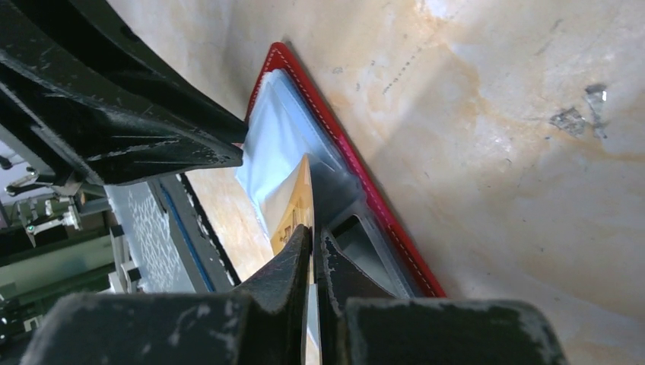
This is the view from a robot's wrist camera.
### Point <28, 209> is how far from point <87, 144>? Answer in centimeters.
approx 408 cm

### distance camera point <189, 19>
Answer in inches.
Looks like 9 in.

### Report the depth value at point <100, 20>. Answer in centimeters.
16 cm.

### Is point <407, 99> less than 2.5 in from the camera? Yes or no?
No.

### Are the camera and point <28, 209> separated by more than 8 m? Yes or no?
No.

